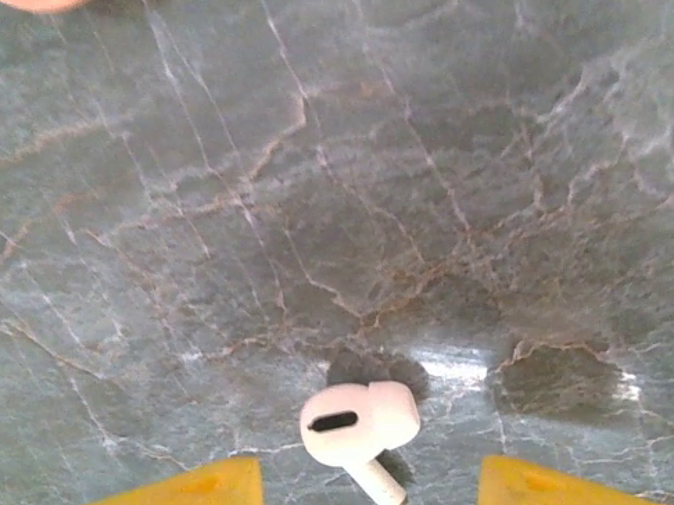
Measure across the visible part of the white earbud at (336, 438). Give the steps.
Physical span ~ 1.8 cm
Opposite edges: (302, 433), (395, 449)
Apparent span = sqrt((395 - 302)**2 + (449 - 433)**2) = 94 px
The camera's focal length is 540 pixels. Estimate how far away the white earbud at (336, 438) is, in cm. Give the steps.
Distance = focal length * physical span / apparent span = 540 * 1.8 / 94 = 10.3 cm
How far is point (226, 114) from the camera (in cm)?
9.7
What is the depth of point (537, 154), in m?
0.087
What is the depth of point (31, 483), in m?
0.149
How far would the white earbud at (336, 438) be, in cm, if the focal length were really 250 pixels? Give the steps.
Distance = focal length * physical span / apparent span = 250 * 1.8 / 94 = 4.8 cm
